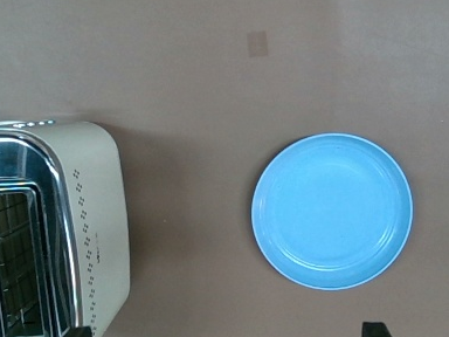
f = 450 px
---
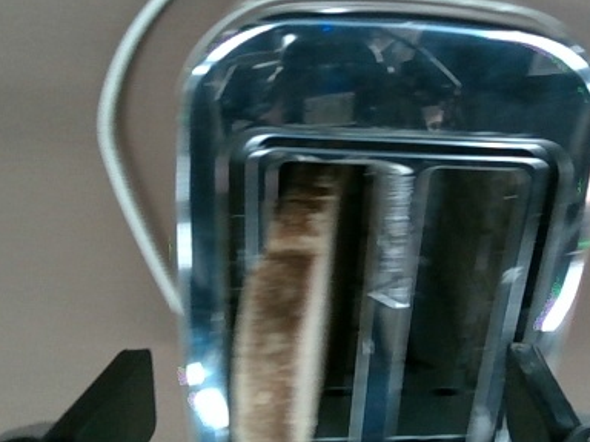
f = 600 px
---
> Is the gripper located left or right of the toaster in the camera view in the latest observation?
Left.
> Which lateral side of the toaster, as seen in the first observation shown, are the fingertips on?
Right.
